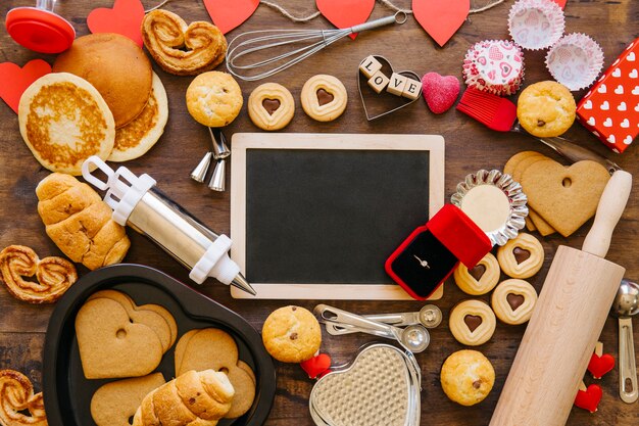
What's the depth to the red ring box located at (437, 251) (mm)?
832mm
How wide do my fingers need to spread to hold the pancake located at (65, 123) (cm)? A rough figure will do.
10cm
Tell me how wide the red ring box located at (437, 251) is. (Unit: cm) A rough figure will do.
5cm
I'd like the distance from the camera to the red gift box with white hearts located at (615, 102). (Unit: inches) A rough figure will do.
33in
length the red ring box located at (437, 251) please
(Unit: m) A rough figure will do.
0.09m
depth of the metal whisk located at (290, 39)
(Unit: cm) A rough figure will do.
87cm
